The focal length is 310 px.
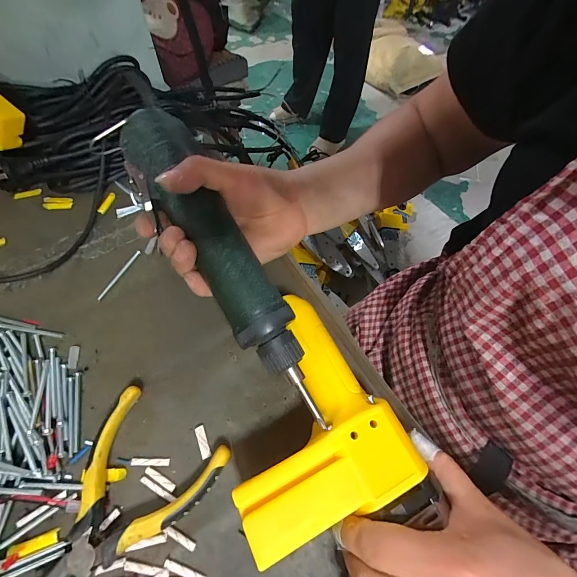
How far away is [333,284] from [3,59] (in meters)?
0.931

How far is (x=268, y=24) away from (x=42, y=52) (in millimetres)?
2339

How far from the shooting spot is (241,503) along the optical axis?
182 mm

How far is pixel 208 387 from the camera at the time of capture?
0.265m

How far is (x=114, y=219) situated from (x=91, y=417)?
0.212 metres

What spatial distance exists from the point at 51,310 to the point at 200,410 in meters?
0.177

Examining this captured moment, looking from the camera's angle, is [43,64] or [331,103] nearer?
[43,64]

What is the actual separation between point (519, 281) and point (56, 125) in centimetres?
49.3

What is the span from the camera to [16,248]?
335mm

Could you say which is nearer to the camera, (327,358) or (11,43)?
(327,358)

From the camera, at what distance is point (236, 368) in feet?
0.891

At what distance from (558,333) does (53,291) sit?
40.6cm

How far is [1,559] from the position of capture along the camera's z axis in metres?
0.205

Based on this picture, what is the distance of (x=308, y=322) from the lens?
245 millimetres

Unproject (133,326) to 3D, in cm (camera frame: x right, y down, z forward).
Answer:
(-14.4, 3.5, 29.2)

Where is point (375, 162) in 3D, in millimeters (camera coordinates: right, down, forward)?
(79, -115, 287)

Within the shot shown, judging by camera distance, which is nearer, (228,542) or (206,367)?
(228,542)

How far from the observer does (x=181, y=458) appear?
0.237m

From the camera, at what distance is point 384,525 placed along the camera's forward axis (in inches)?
6.82

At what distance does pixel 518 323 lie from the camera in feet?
0.682

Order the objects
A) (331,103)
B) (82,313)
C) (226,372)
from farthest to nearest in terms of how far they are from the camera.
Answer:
1. (331,103)
2. (82,313)
3. (226,372)

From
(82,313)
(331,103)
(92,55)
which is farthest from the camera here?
(331,103)

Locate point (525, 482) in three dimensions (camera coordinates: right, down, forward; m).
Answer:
(0.199, 0.163, 0.265)
